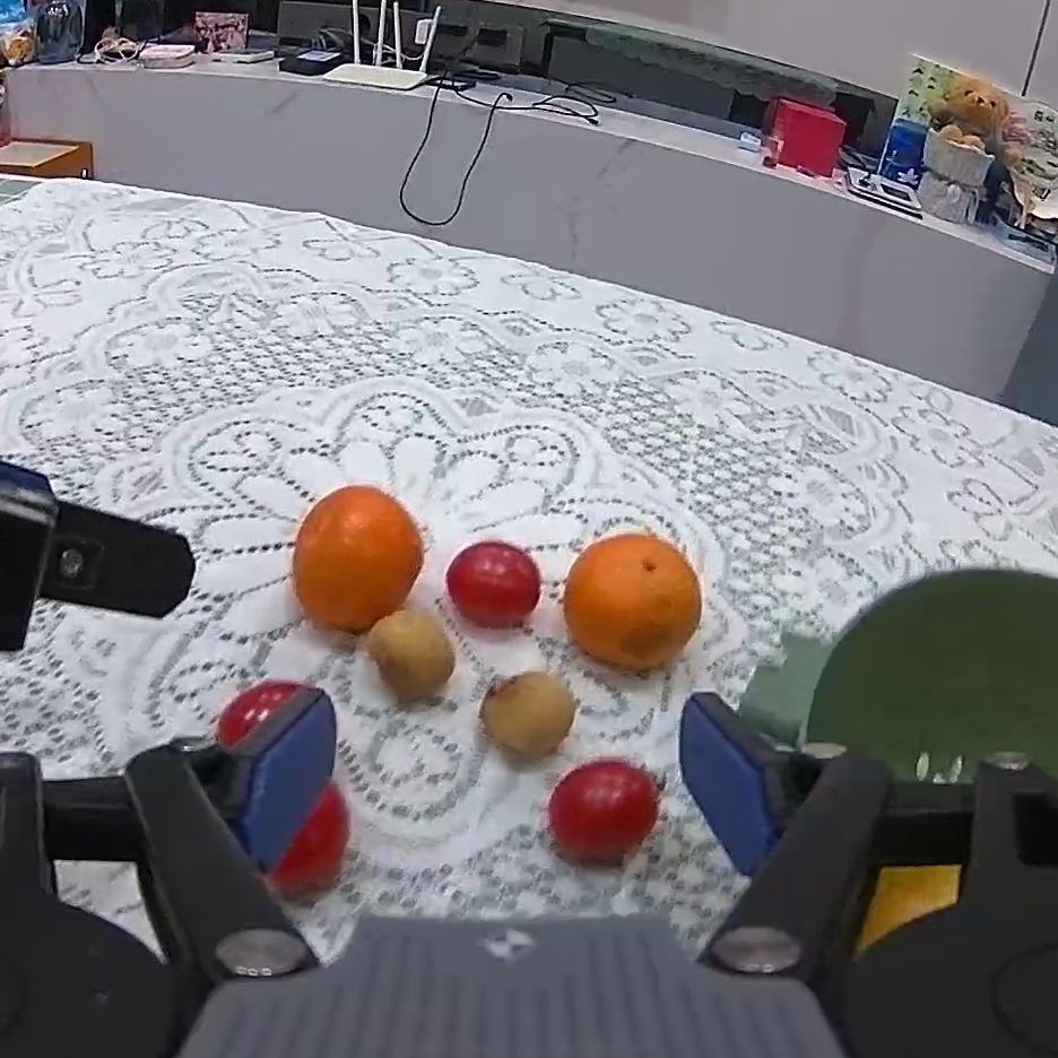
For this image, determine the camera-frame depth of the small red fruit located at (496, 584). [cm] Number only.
28.7
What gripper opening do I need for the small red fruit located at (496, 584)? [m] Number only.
0.032
